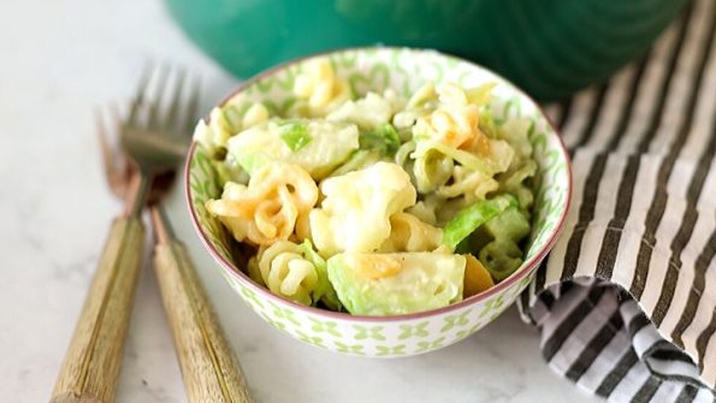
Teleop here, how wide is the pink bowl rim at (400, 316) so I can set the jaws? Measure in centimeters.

11.5

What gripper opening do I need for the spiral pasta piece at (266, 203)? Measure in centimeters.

2.2

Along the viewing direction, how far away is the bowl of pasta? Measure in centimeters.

47.2

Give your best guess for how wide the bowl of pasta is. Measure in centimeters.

11.8

